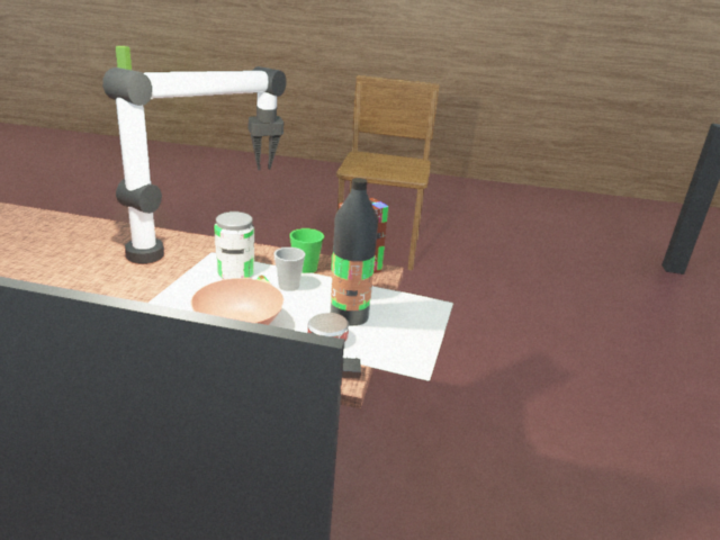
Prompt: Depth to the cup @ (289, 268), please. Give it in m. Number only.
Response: 1.32

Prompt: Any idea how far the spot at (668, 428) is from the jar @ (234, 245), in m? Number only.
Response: 1.64

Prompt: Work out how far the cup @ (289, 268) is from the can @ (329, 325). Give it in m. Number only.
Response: 0.21

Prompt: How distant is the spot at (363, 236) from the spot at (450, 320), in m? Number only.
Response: 1.49

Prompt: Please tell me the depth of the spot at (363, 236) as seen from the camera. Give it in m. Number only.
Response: 1.15

